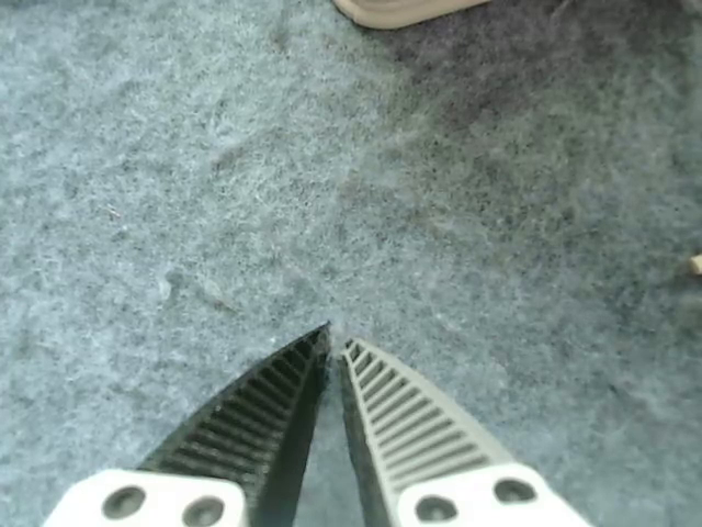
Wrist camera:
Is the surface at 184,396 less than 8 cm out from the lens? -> No
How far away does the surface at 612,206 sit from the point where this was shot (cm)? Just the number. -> 13.0
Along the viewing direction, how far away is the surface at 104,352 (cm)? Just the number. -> 14.7
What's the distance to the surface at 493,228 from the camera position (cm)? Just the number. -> 13.4
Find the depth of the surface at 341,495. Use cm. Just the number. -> 13.3
